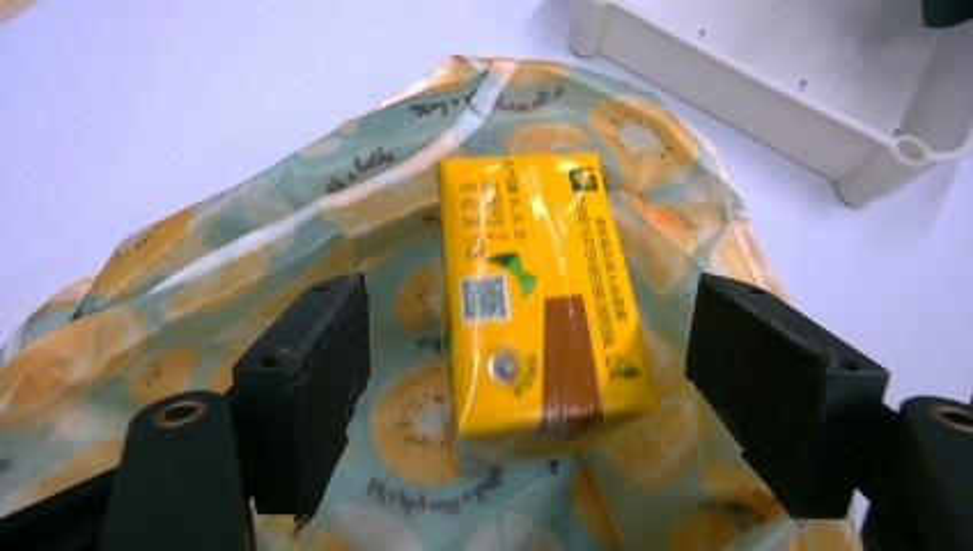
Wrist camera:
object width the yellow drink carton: 4 centimetres
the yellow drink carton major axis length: 6 centimetres
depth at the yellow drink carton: 10 centimetres
